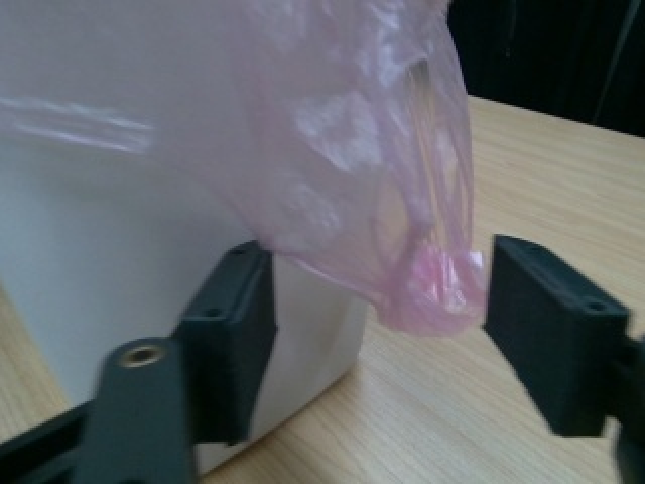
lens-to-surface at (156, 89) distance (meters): 0.078
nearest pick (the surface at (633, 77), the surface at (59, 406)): surface at (59, 406)
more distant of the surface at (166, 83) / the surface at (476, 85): surface at (476, 85)
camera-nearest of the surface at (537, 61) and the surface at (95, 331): surface at (95, 331)
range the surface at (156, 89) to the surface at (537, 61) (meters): 2.052
